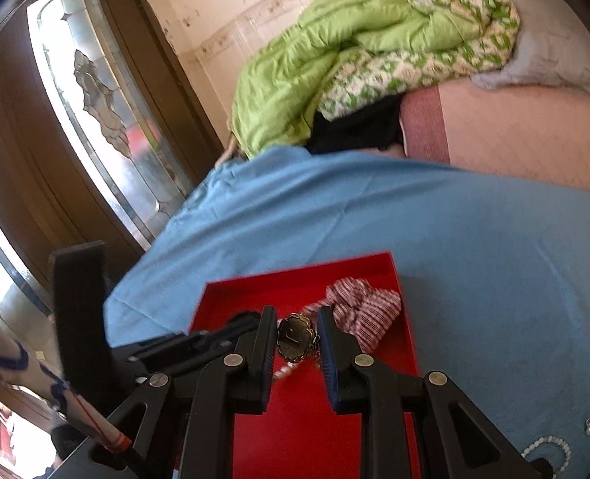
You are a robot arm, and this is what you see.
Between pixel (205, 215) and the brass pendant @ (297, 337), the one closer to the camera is the brass pendant @ (297, 337).
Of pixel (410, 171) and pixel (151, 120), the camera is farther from pixel (151, 120).
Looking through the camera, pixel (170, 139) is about 90 centimetres away.
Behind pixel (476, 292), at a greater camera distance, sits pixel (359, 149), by 33 centimetres.
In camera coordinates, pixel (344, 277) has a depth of 28 centimetres.
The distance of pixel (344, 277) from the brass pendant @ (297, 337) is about 17 centimetres.
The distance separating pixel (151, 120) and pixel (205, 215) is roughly 65 centimetres.
